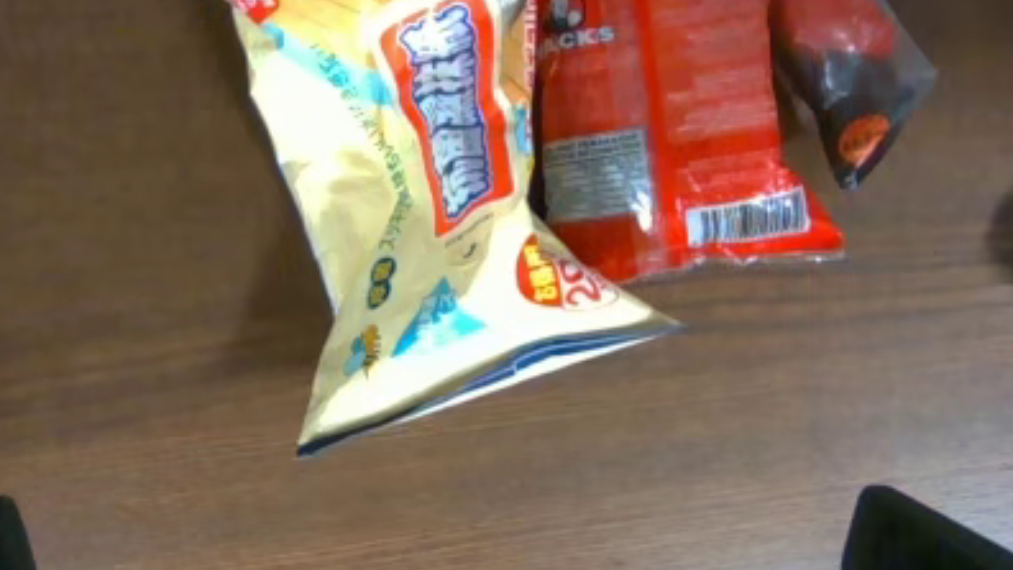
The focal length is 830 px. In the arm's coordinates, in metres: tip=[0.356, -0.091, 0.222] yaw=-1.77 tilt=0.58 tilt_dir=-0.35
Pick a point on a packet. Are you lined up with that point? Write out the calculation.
Packet: at (860, 72)
Spot straight below the gripper: (386, 407)
Offset right in the picture ≈ 0.186 m
Offset up in the picture ≈ 0.130 m
Picture right, in the arm's axes = (cos(yaw), sin(yaw)) = (cos(-1.77), sin(-1.77)) = (-0.198, -0.980)
Picture up, in the arm's axes = (-sin(yaw), cos(yaw)) = (0.980, -0.198)
Move = offset right × picture right + offset up × picture up = 0.186 × (-0.198, -0.980) + 0.130 × (0.980, -0.198) = (0.091, -0.208) m
Goal = tip + move = (0.356, -0.091) + (0.091, -0.208) = (0.447, -0.299) m
Length of the move = √(0.091² + (-0.208)²) = 0.227 m
Lined up (within 0.02 m)? 0.227 ≥ 0.02, so no
